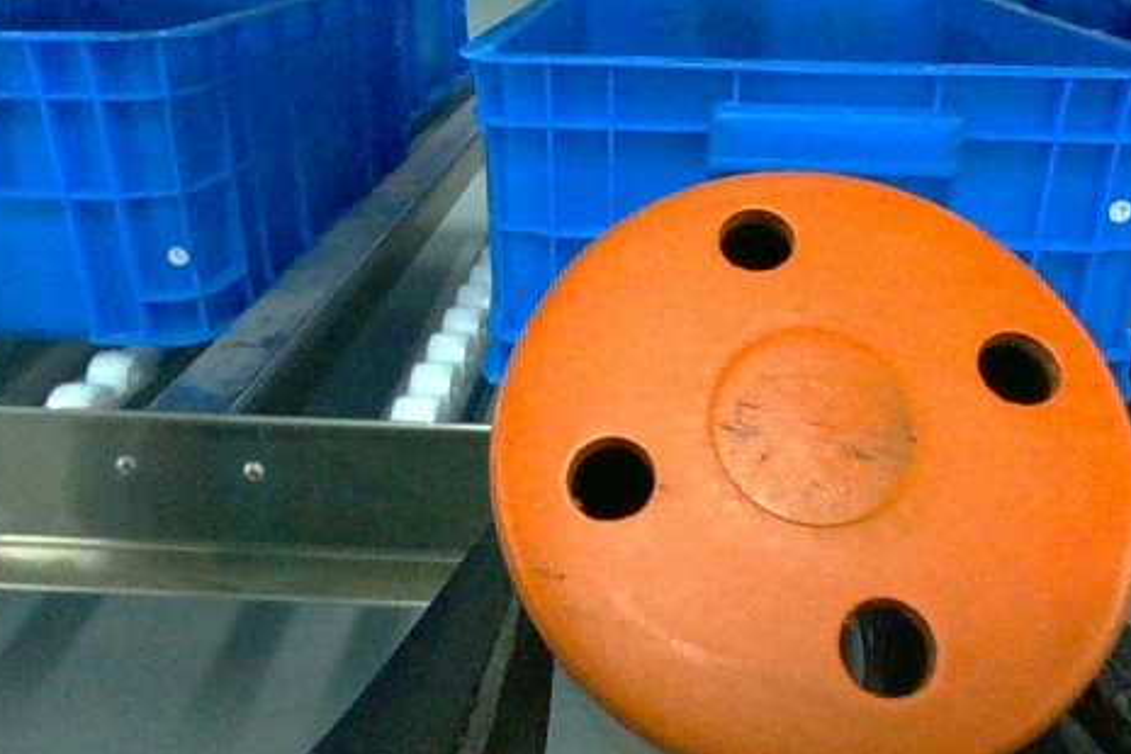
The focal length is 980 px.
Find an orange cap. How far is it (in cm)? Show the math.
Pixel: (818, 465)
Opposite edges: (522, 338), (1118, 636)
Span in pixels = sqrt((1118 - 522)^2 + (636 - 338)^2) = 666 px
True span: about 4.5 cm
Distance = focal length * true span / span in pixels = 980 * 4.5 / 666 = 6.6 cm
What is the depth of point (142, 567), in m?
0.449
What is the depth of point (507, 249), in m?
0.441
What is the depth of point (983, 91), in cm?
39.5
